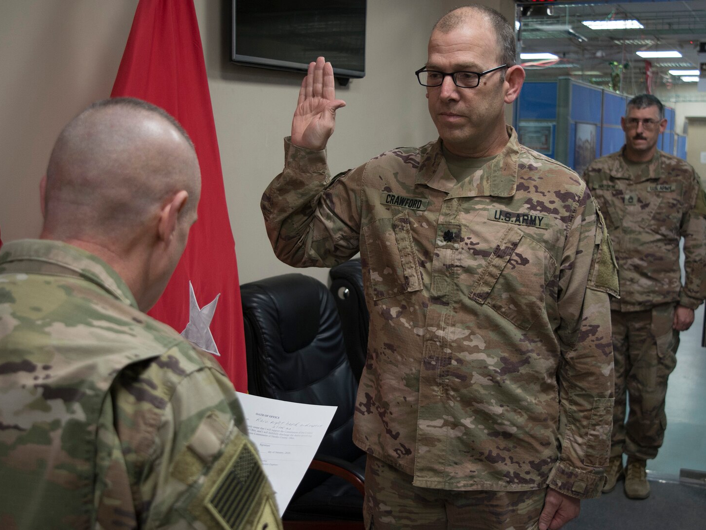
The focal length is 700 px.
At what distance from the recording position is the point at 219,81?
2.45 metres

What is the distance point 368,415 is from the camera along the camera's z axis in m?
1.62

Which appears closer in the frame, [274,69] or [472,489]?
[472,489]

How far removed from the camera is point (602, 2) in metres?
3.90

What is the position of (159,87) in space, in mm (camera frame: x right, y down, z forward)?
(-505, -464, 1832)

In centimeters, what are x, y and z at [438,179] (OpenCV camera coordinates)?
(19, -19, 158)

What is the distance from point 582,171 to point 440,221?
107 inches

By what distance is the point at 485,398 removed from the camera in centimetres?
150

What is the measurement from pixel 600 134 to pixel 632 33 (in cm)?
58

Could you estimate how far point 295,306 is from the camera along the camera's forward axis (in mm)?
2524

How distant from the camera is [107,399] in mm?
717

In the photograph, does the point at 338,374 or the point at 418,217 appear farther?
the point at 338,374

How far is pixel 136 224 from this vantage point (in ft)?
2.74

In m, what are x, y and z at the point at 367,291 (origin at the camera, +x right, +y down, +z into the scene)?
(0.03, 0.06, 1.66)

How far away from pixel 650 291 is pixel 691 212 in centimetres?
44

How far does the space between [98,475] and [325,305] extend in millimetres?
2002

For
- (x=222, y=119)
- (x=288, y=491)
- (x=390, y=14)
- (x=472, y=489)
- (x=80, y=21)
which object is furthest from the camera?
(x=390, y=14)

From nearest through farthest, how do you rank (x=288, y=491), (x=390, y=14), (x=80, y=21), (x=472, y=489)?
(x=288, y=491)
(x=472, y=489)
(x=80, y=21)
(x=390, y=14)

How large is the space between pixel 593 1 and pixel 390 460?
324 cm

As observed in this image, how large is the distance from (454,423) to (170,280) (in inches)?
32.5

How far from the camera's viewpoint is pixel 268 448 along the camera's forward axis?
1284 mm

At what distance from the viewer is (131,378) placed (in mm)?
740

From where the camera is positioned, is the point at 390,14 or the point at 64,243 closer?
the point at 64,243
